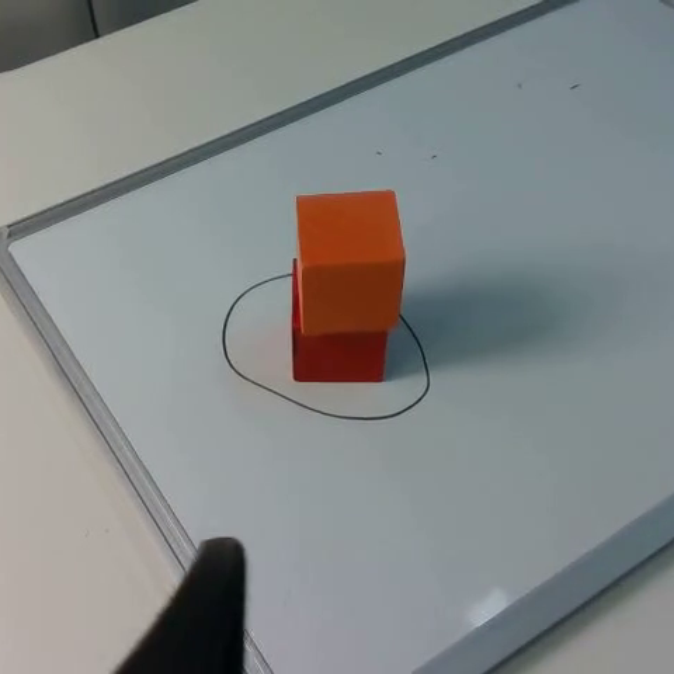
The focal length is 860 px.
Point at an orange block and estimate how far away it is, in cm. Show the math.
Pixel: (353, 253)
Edge pixels: (349, 193), (353, 332)
Apparent span = √((353 - 349)² + (332 - 193)²) = 139 px
Actual span ≈ 6.9 cm
Depth = focal length × actual span / apparent span = 860 × 6.9 / 139 = 42.7 cm
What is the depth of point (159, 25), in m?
0.75
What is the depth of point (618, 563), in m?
0.41
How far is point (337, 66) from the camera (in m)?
0.69
